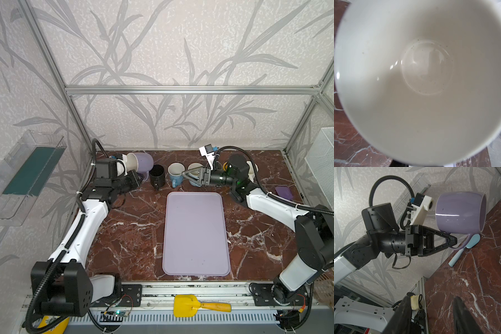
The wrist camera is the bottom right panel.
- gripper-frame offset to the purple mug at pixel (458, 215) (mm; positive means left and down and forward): -59, -18, +158
